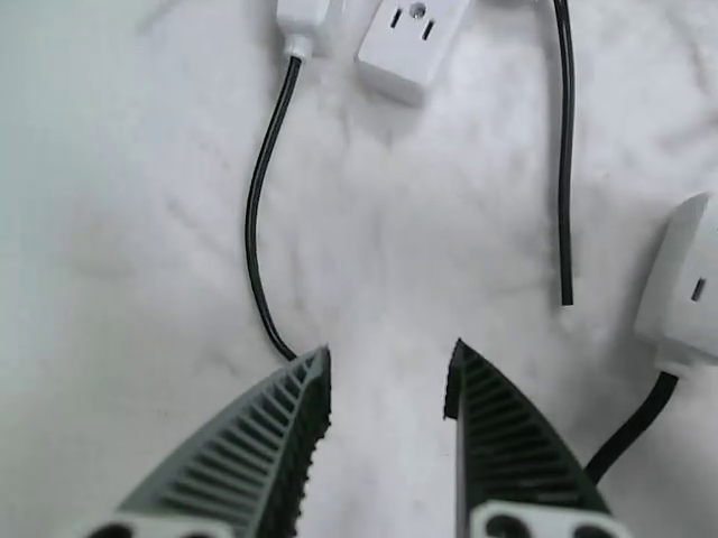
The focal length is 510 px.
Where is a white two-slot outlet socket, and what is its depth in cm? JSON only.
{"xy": [410, 38], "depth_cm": 17.3}
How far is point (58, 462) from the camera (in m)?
0.200
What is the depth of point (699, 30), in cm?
17.6
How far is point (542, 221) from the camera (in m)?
0.178
